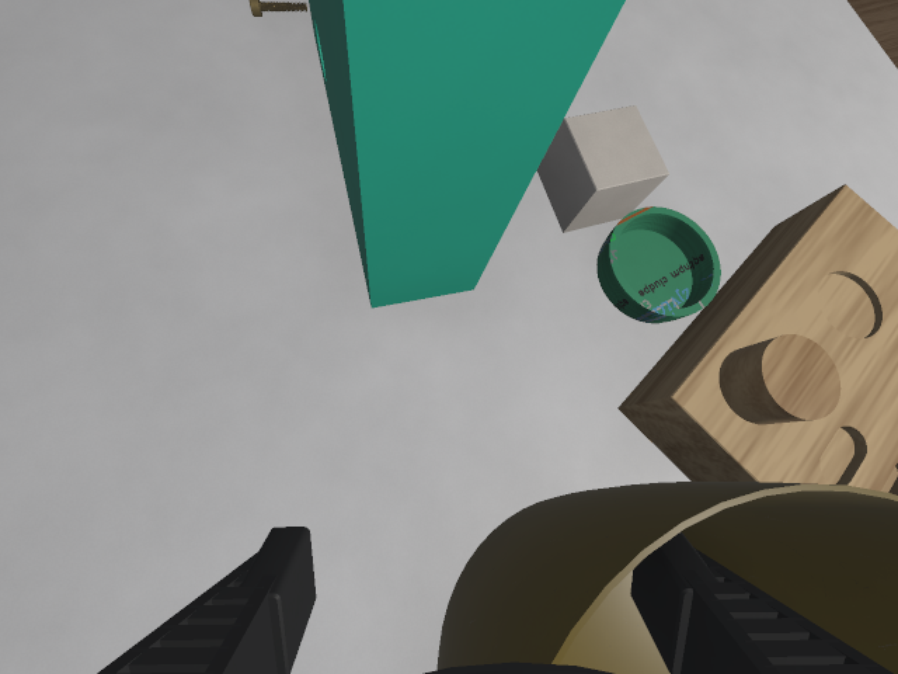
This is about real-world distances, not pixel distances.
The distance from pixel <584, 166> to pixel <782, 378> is 12cm.
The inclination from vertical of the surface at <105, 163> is 90 degrees.
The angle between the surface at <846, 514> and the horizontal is 87 degrees.
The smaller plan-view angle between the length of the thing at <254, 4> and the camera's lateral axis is 9 degrees.
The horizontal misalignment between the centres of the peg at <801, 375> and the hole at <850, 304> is 7cm.
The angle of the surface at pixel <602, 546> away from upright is 1 degree.
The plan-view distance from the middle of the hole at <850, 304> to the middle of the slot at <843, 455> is 7cm.
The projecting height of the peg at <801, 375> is 2cm.
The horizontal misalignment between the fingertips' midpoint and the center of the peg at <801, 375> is 15cm.
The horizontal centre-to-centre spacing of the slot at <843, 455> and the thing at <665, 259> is 11cm.
